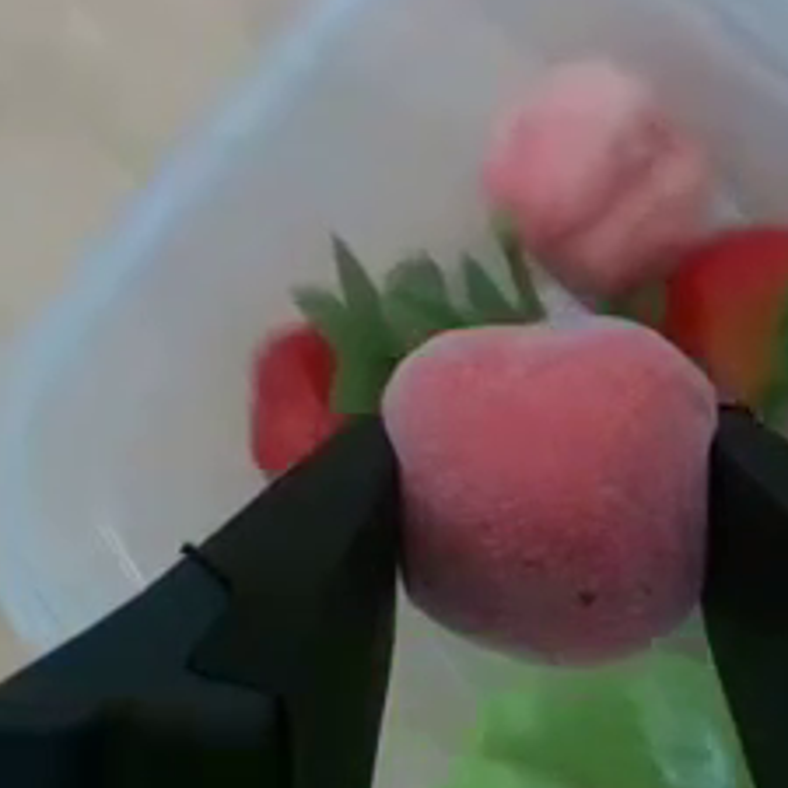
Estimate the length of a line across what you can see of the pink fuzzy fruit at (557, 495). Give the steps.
Real size ≈ 2.9 cm
Endpoints: (542, 326), (572, 665)
Apparent size = √((572 - 542)² + (665 - 326)²) = 340 px
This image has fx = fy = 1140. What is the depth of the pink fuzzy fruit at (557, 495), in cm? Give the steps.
Distance from the camera = focal length × real size / apparent size = 1140 × 2.9 / 340 = 9.7 cm
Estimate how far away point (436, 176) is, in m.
0.189
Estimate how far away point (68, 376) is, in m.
0.215
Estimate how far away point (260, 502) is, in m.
0.084
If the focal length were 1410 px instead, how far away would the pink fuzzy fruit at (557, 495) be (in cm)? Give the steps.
Distance from the camera = focal length × real size / apparent size = 1410 × 2.9 / 340 = 12.0 cm
